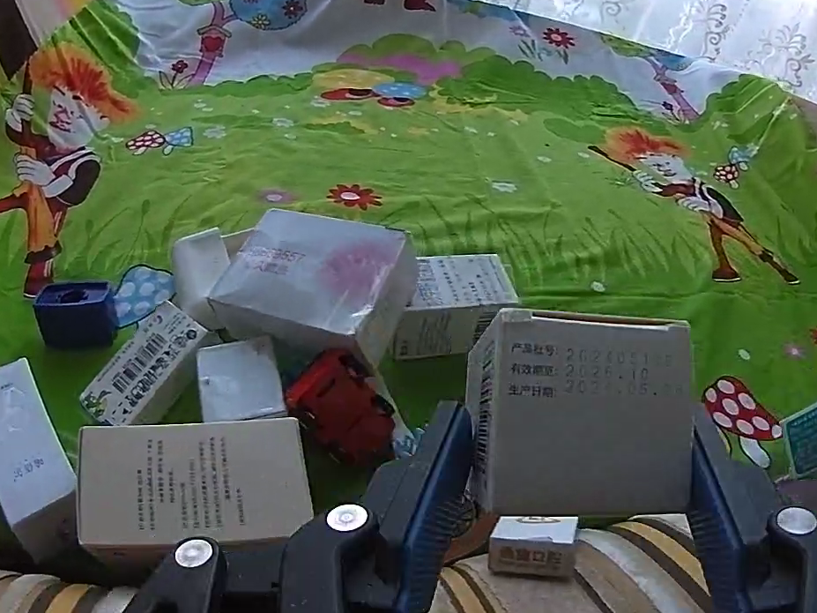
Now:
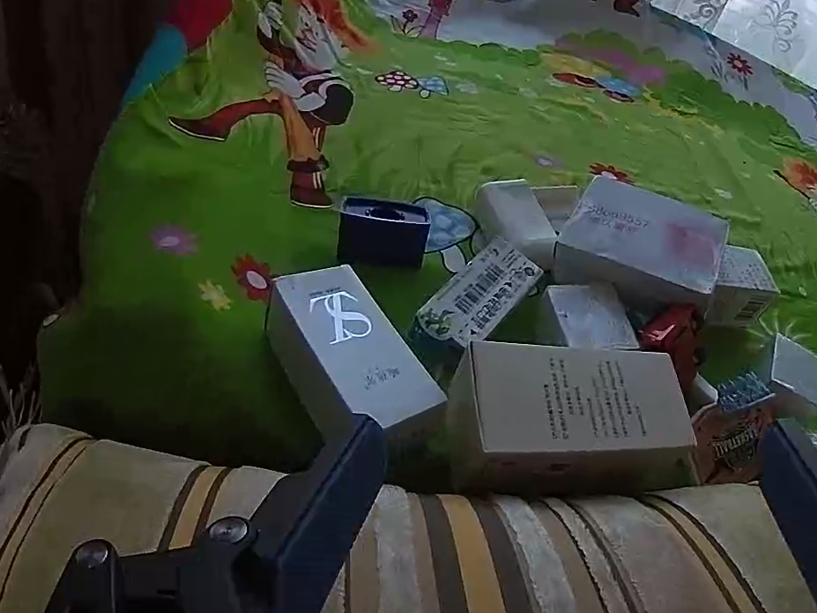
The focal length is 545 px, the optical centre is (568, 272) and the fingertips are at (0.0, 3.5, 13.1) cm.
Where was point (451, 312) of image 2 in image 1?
[108, 393]
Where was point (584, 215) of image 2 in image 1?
[241, 262]
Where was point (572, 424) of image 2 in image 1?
[160, 514]
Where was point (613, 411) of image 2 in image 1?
[208, 496]
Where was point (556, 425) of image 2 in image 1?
[144, 515]
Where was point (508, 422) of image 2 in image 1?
[102, 514]
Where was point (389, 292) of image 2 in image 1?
[77, 376]
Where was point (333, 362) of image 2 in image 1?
out of view
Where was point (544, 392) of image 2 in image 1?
[136, 479]
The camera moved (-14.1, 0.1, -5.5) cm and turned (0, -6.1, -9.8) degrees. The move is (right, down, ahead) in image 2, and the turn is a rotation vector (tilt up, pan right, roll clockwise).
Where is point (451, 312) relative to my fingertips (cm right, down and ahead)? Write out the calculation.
Match in image 1: (108, 393)
Lens distortion: too large to triangulate
Estimated depth ≈ 25.5 cm
Right of the camera = (x - centre x) · depth / focal length = (451 - 568) · 25.5 / 545 = -5.5 cm
Down from the camera = (y - centre y) · depth / focal length = (312 - 272) · 25.5 / 545 = 1.9 cm
Offset = (right, down, depth) - fingertips = (-5.5, 1.9, 25.5) - (0.0, 3.5, 13.1) = (-5.5, -1.6, 12.4) cm
Would closing now pinch that exact spot? no
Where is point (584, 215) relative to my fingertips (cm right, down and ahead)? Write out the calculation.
Match in image 1: (241, 262)
Lens distortion: too large to triangulate
Estimated depth ≈ 30.5 cm
Right of the camera = (x - centre x) · depth / focal length = (584 - 568) · 30.5 / 545 = 0.9 cm
Down from the camera = (y - centre y) · depth / focal length = (215 - 272) · 30.5 / 545 = -3.2 cm
Offset = (right, down, depth) - fingertips = (0.9, -3.2, 30.5) - (0.0, 3.5, 13.1) = (0.9, -6.7, 17.4) cm
Would closing now pinch that exact spot? no
